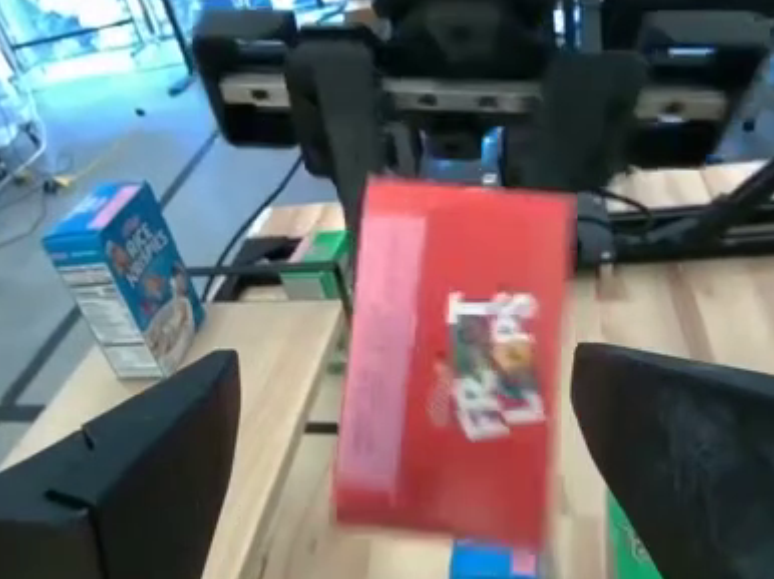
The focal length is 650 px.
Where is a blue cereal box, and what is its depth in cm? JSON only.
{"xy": [111, 249], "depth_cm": 43.4}
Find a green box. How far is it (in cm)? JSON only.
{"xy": [325, 247], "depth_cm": 65.0}
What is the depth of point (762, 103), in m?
2.341
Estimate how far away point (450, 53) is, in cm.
21.8
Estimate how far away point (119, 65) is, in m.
5.025
